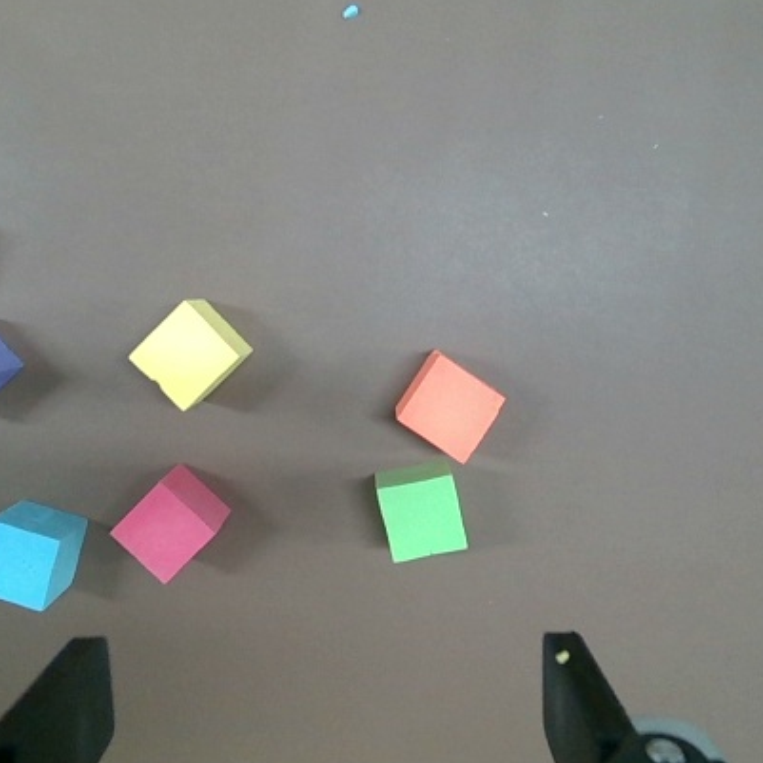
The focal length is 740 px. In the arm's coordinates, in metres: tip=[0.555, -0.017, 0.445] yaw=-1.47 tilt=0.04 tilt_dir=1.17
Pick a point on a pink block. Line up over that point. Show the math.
Pink block: pixel (179, 514)
Spot straight below the gripper: (380, 396)
Gap right in the picture ≈ -0.152 m
Gap up in the picture ≈ -0.082 m
Picture right, in the arm's axes = (cos(yaw), sin(yaw)) = (cos(-1.47), sin(-1.47)) = (0.101, -0.995)
Picture up, in the arm's axes = (-sin(yaw), cos(yaw)) = (0.995, 0.101)
Move = gap right × picture right + gap up × picture up = -0.152 × (0.101, -0.995) + (-0.082) × (0.995, 0.101) = (-0.097, 0.143) m
Goal = tip + move = (0.555, -0.017) + (-0.097, 0.143) = (0.458, 0.126) m
Distance to move = √((-0.097)² + 0.143²) = 0.173 m
Already lined up (within 0.02 m)? 0.173 ≥ 0.02, so no
